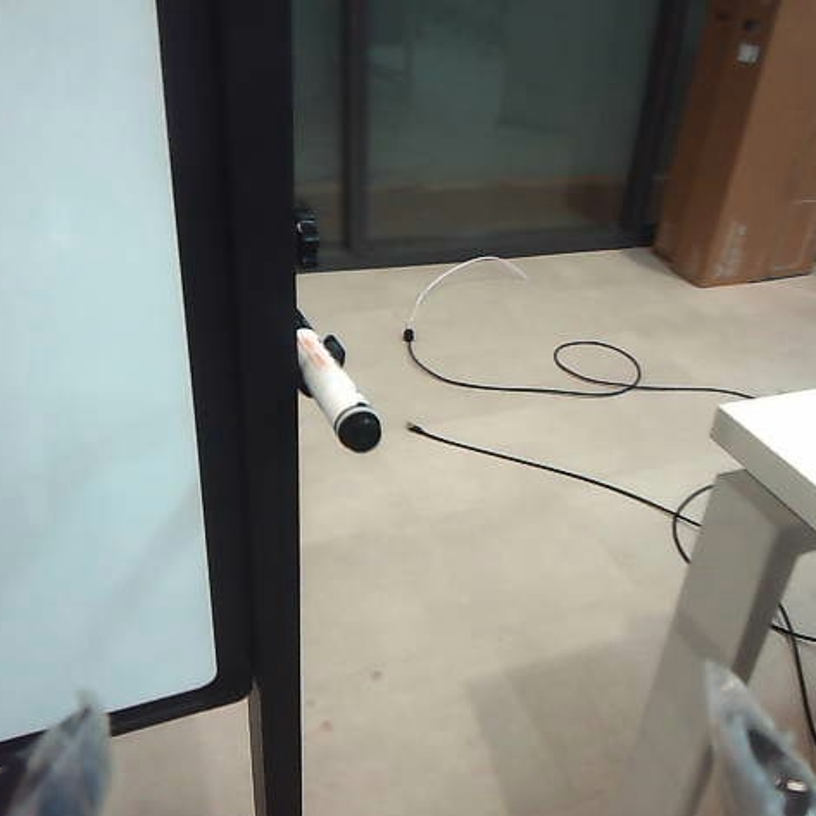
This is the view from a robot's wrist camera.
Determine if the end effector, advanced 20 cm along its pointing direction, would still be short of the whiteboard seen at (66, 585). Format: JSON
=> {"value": false}
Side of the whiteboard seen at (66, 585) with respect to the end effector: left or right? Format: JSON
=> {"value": "left"}
